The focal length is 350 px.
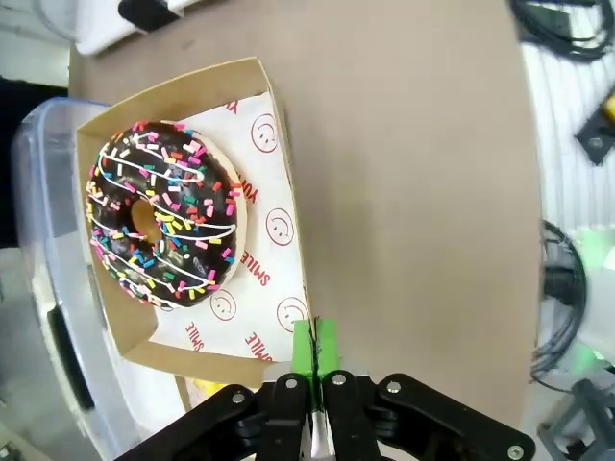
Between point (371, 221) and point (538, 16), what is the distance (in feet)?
1.30

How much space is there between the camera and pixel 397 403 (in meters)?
0.09

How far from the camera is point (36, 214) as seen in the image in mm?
209

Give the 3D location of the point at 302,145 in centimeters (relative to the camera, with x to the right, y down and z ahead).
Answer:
(-0.4, -8.9, 33.6)

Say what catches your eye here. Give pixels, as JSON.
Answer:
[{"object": "paper liner", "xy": [273, 231]}]

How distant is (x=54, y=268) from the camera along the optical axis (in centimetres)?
21.8

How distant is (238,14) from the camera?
32.8 centimetres

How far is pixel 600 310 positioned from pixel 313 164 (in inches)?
16.72

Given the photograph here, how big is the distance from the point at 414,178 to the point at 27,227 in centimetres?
34.3

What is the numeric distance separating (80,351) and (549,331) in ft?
1.88

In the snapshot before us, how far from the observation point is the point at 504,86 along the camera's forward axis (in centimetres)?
27.4

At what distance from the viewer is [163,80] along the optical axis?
365 mm

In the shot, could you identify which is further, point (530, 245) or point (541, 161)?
point (541, 161)

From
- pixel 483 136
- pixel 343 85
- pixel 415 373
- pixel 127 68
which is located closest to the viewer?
pixel 483 136

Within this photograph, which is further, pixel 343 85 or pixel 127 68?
pixel 127 68

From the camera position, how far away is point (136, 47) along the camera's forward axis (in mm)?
369

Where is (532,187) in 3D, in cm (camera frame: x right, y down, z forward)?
(21.7, -4.6, 28.3)

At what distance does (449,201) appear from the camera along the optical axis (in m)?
0.31
